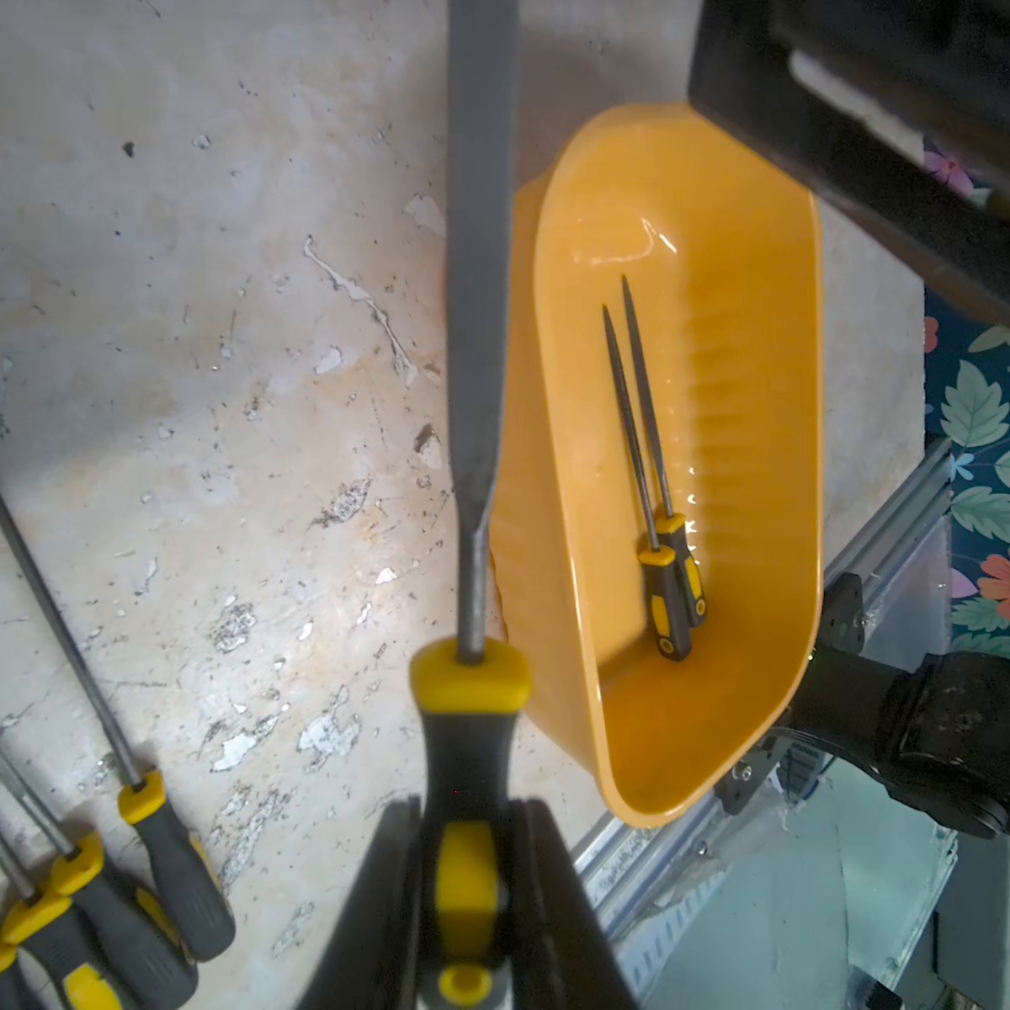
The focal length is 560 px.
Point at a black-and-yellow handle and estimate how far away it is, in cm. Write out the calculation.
Position in the image: (189, 892)
Opposite edges: (142, 787), (217, 954)
Apparent size = sqrt((217 - 142)^2 + (954 - 787)^2) = 183 px
Physical size ≈ 5.9 cm
Depth = focal length * physical size / apparent size = 560 * 5.9 / 183 = 18.1 cm
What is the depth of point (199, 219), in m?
0.167
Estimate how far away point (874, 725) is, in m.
0.346
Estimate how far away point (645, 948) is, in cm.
34.9
